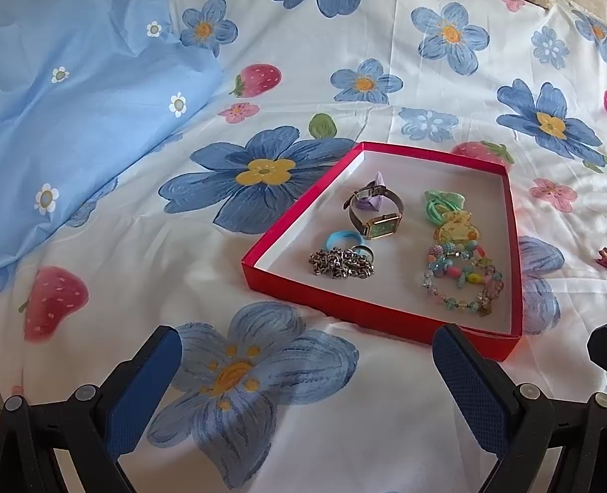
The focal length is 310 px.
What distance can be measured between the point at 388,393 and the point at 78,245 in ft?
1.227

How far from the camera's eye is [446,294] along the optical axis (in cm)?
22.2

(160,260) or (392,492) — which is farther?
(160,260)

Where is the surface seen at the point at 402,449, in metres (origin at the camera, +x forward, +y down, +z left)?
(0.122, 0.101, -0.049)

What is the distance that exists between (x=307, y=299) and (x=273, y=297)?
28 mm

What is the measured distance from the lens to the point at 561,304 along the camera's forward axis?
7.18 inches

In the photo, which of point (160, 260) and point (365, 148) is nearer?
point (160, 260)

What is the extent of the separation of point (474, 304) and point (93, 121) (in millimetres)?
578

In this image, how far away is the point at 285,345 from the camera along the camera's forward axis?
17.3 centimetres

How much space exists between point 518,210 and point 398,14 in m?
0.470

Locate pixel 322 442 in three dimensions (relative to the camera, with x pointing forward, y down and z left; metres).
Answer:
(0.129, 0.097, -0.009)

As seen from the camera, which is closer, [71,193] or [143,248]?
[143,248]

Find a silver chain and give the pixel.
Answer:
[342, 265]

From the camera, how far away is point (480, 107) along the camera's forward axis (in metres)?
0.513

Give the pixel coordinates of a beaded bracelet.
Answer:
(462, 279)

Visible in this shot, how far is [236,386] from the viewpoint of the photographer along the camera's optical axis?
0.160 m

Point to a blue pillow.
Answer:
(53, 98)

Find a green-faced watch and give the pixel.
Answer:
(378, 225)

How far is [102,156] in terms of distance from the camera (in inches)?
15.89

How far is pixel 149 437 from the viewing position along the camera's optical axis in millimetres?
149

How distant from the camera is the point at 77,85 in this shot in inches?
16.79

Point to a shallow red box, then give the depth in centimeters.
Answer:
[369,309], 19.3 centimeters
